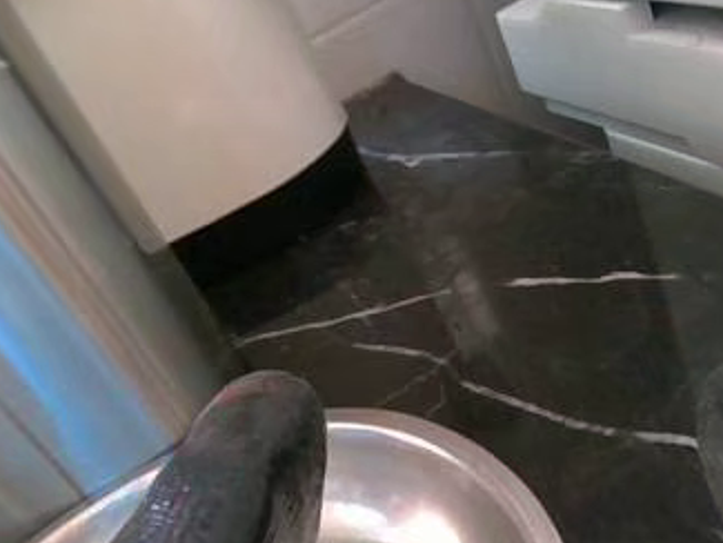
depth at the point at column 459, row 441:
21 centimeters.
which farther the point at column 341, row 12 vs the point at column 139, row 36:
The point at column 341, row 12.
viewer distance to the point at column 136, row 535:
7 centimeters.
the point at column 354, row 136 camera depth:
54 centimeters.
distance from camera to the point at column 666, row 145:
43 centimeters.
